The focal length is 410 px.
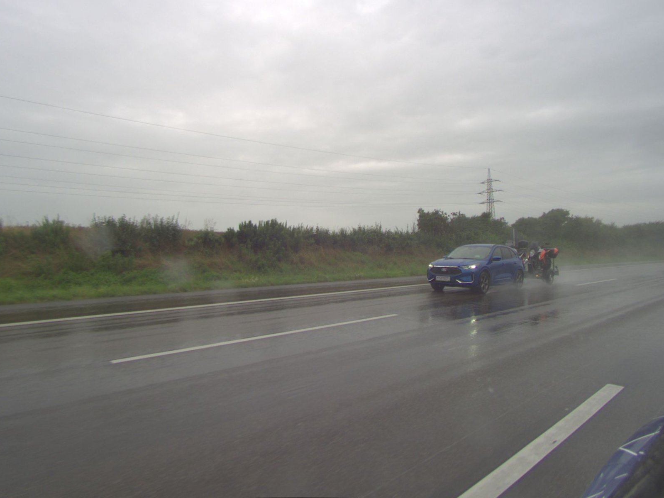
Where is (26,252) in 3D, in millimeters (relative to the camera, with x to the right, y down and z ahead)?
(-11092, 142, 14179)

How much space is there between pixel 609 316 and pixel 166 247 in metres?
16.2

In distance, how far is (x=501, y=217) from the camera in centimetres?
4294

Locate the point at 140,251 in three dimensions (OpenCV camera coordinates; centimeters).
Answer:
(-824, 12, 1713)

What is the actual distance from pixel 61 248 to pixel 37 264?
4.42 ft

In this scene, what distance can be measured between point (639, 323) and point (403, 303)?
4.80m

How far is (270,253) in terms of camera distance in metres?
20.9

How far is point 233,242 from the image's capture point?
815 inches

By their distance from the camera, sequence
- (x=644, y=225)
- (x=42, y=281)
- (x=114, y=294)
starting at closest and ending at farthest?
(x=114, y=294)
(x=42, y=281)
(x=644, y=225)

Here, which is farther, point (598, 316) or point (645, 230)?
point (645, 230)

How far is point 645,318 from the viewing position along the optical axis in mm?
9178

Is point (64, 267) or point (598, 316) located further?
point (64, 267)

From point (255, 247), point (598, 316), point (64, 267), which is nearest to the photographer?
point (598, 316)

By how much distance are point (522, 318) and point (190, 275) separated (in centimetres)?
1274

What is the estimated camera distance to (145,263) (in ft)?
53.8

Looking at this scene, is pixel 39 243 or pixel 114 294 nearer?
pixel 114 294

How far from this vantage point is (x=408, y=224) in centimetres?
3203

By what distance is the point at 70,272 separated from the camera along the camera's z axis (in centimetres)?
1392

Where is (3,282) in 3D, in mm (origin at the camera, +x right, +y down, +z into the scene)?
(-10450, 1042, 12364)

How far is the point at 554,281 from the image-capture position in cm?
1663

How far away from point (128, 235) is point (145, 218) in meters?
1.02

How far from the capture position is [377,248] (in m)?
27.3

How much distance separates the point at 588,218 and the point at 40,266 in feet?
218
